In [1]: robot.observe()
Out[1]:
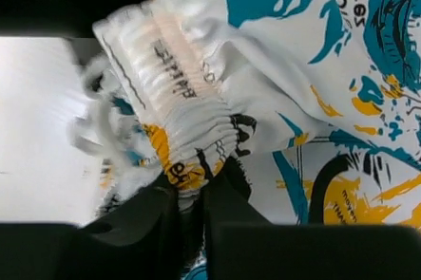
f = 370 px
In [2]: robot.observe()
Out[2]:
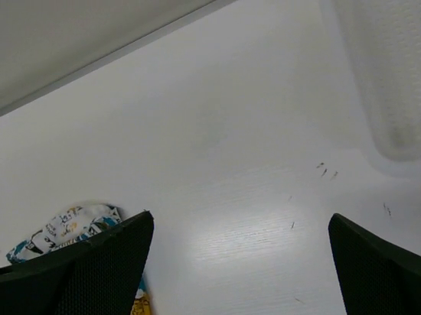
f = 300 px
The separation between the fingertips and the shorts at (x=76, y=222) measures 17 in.
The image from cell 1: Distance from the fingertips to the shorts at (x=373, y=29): 4 in.
